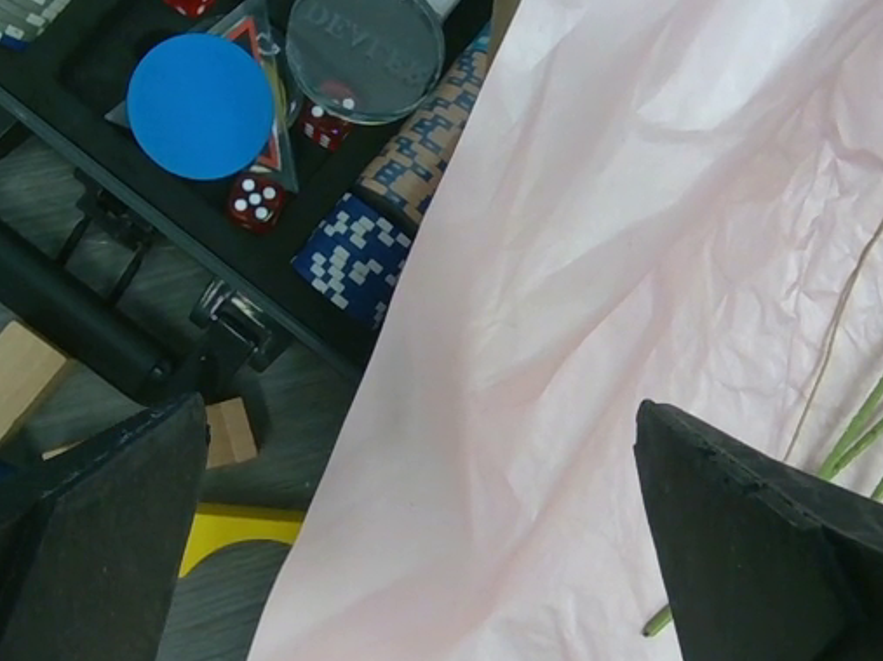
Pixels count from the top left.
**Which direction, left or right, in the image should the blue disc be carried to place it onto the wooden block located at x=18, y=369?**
Left

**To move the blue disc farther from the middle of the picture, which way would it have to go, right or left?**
Left

